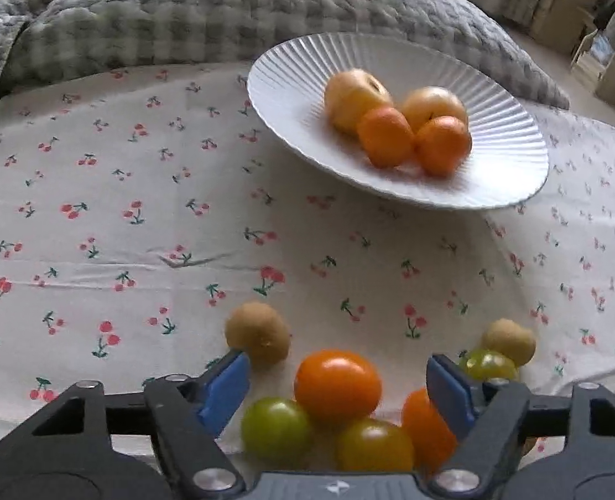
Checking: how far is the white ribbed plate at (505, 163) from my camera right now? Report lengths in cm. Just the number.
25.5

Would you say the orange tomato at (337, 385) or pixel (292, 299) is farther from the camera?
pixel (292, 299)

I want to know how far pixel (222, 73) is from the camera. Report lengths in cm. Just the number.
31.7

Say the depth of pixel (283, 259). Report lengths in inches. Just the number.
8.6

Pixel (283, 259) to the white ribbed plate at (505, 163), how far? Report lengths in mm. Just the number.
165

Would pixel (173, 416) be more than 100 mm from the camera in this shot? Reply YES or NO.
NO

